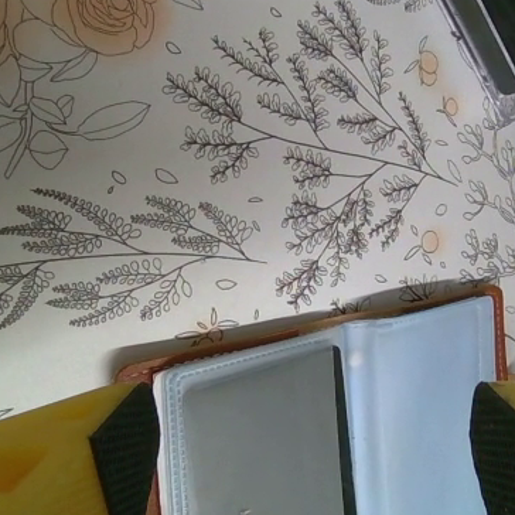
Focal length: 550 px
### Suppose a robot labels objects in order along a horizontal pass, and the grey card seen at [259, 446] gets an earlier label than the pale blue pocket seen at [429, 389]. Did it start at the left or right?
left

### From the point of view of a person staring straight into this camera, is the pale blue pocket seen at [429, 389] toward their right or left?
left

